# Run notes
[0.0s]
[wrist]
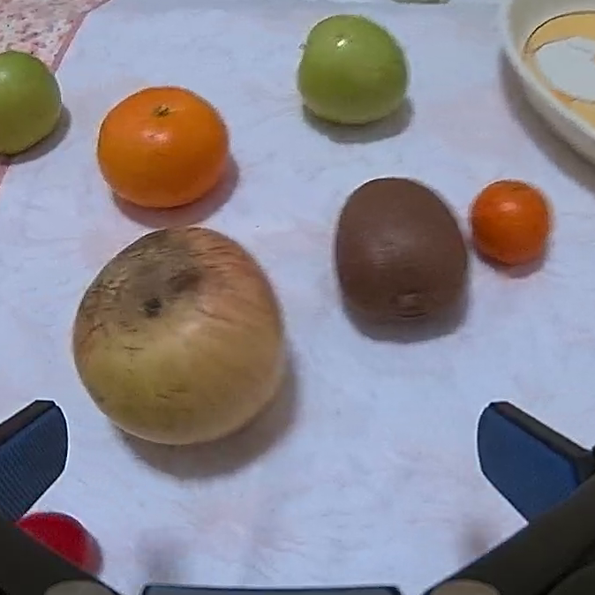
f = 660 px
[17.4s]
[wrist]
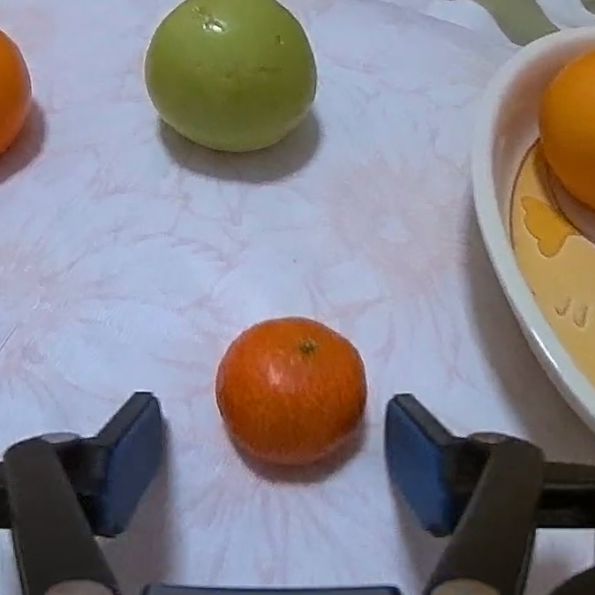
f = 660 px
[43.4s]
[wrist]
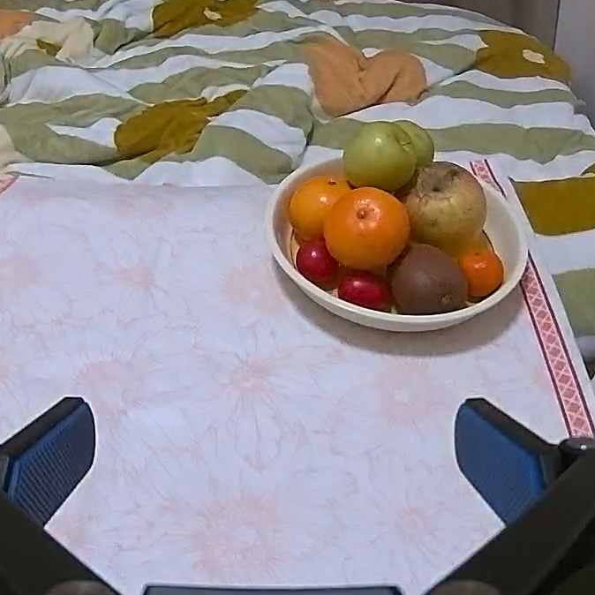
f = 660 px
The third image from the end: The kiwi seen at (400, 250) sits 24 cm from the camera.
